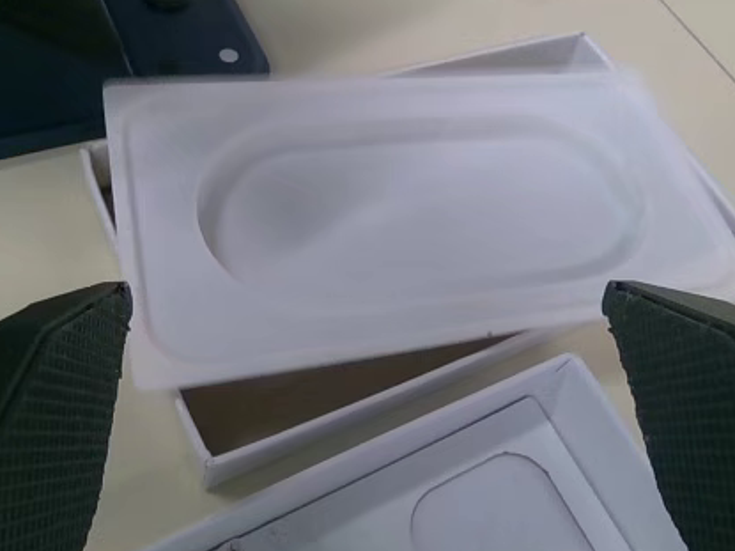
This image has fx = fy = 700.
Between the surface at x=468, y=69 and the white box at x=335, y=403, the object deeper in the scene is the surface at x=468, y=69.
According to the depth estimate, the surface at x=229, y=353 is 14.6 cm from the camera.
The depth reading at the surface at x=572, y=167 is 19.9 cm.
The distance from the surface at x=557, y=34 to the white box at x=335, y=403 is 17.3 cm.
